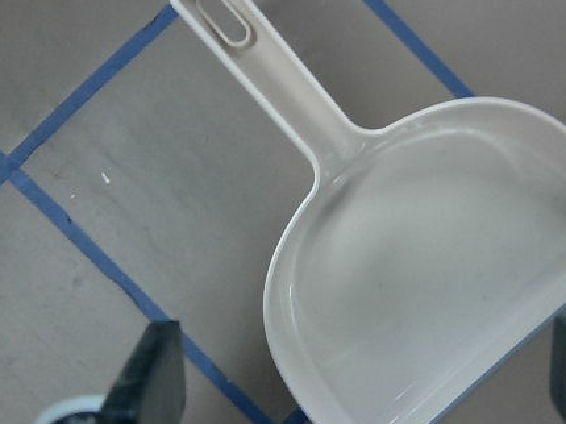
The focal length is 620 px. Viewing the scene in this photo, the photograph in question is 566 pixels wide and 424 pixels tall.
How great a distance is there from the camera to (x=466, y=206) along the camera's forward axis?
381mm

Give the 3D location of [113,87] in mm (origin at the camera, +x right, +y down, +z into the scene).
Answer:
(-106, -78, 389)

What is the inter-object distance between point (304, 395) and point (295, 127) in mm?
169

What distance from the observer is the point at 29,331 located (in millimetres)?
401

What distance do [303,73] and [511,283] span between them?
187 millimetres

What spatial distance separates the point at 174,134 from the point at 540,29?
0.24m

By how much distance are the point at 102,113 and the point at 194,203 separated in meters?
0.08

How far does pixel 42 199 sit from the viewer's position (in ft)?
1.30

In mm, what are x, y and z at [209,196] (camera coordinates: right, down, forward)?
(-46, -10, 391)

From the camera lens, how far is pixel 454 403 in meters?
0.39

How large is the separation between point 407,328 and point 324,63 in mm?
175

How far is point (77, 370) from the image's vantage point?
0.40 metres

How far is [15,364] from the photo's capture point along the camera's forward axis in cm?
40.3

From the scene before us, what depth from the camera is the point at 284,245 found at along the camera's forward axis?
1.275 ft

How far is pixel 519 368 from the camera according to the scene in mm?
390

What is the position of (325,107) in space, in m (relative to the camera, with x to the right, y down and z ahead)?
(0.024, -0.058, 0.339)

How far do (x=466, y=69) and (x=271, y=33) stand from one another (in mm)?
136

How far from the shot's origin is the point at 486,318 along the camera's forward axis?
0.39 meters
